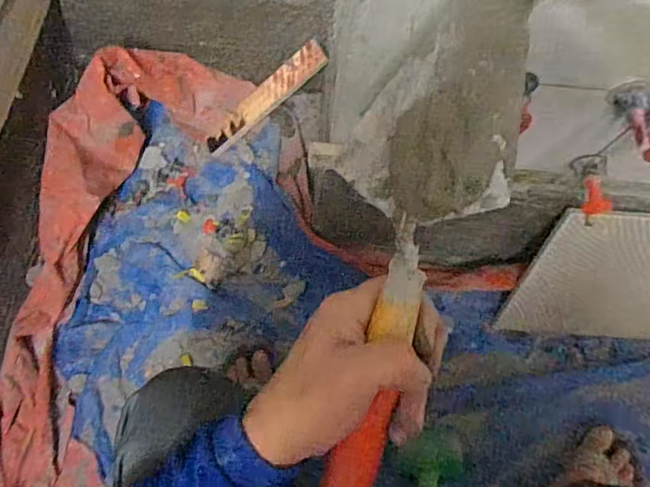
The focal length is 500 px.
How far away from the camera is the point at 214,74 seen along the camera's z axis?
923mm

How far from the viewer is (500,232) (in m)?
0.829

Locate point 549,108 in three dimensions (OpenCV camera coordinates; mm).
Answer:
(234, -146, 549)

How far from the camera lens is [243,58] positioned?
901mm

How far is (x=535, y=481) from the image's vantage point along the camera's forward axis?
84.3 cm

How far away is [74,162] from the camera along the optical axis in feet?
2.683

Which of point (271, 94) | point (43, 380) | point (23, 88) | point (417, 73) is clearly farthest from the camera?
point (271, 94)

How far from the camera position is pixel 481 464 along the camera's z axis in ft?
2.814

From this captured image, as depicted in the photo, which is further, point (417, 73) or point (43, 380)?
point (43, 380)

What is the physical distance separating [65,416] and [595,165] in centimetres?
81.3

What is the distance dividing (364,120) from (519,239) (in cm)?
59.5

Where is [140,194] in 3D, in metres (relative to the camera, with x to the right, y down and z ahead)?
(-0.349, -0.092, 0.905)

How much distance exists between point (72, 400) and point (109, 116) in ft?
1.543

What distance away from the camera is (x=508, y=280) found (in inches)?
33.42

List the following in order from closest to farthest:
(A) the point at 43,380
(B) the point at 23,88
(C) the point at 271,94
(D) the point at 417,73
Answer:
(D) the point at 417,73 → (B) the point at 23,88 → (A) the point at 43,380 → (C) the point at 271,94

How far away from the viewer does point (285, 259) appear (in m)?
0.910

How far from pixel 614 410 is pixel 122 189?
911 mm

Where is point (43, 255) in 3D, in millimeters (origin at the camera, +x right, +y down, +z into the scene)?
(-460, 21, 778)

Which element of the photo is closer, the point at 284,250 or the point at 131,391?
the point at 131,391

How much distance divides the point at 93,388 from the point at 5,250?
0.870 feet

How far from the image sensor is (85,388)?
0.808m

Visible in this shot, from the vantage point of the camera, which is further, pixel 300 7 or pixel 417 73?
pixel 300 7

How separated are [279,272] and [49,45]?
1.794ft
